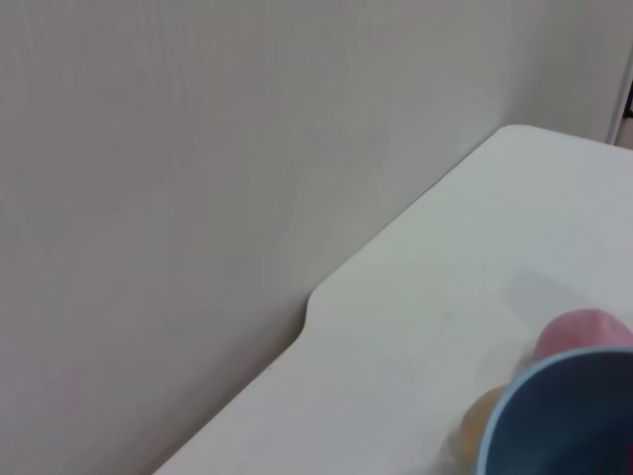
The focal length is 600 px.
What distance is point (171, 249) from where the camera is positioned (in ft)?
1.078

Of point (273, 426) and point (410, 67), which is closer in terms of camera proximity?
point (273, 426)

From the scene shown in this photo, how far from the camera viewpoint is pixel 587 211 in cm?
54.0

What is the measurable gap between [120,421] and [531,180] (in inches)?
17.07

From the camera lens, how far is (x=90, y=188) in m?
0.274

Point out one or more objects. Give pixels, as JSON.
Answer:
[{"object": "tan ball", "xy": [480, 421]}]

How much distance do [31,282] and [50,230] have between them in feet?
0.081

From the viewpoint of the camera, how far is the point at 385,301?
1.487 feet

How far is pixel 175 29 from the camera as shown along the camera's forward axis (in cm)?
28.1

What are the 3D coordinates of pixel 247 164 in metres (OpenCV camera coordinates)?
(-0.037, -0.045, 0.355)

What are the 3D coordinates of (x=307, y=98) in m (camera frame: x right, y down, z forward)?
(-0.002, -0.089, 0.379)

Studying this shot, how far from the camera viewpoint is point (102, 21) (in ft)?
0.821

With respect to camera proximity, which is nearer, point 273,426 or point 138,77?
point 138,77

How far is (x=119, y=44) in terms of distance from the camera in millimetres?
260

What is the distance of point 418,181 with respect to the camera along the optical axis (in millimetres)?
558

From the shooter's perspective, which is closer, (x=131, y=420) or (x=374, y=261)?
(x=131, y=420)

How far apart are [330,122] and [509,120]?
1.212ft
